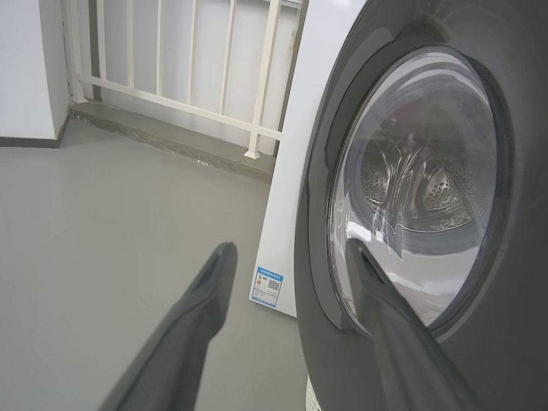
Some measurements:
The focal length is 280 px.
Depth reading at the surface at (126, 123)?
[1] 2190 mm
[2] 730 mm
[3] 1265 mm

[3]

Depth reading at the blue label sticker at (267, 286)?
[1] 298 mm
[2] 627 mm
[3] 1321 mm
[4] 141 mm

[2]

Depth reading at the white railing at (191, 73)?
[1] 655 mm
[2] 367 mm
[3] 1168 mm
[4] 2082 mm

[3]

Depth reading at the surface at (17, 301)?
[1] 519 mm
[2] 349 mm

[1]

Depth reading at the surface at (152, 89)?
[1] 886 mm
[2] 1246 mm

[2]

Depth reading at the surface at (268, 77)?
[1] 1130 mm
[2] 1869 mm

[1]

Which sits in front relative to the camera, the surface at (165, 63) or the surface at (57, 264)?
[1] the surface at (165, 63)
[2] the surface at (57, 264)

[2]

